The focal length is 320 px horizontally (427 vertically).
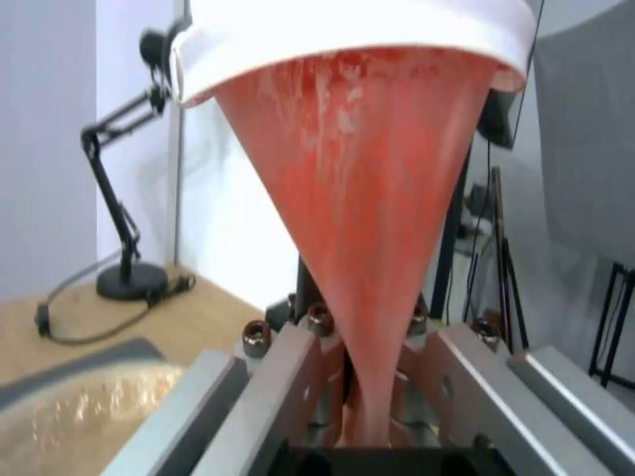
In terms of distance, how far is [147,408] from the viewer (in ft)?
1.221

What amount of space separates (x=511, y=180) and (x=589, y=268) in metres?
0.642

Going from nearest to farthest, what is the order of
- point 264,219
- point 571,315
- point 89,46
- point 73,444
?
point 73,444, point 264,219, point 89,46, point 571,315

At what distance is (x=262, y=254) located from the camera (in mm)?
749

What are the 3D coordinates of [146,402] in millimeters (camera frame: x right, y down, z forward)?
(-199, 144, 374)

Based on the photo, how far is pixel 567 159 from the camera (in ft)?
4.464

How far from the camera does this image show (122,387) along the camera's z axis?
379 millimetres

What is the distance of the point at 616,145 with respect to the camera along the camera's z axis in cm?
113.4

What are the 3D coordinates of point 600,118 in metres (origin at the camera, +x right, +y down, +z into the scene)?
(1.022, -0.329, 1.149)

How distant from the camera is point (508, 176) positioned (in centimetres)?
234.1

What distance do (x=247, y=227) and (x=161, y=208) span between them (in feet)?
0.993

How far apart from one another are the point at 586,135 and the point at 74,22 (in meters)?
1.809

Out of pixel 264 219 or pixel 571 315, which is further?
pixel 571 315

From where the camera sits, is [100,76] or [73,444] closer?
[73,444]

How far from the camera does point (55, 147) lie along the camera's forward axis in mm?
983

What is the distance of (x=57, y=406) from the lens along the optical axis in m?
0.343

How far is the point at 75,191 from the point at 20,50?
1.058 ft

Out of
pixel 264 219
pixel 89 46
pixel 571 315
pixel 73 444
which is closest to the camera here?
pixel 73 444

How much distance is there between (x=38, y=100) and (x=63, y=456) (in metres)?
0.939

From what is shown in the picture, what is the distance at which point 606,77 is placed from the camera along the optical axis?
1079 mm

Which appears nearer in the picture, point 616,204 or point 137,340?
point 137,340

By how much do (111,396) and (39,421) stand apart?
63 mm

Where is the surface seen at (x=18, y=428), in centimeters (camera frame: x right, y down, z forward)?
(-29.3, 13.9, 31.5)
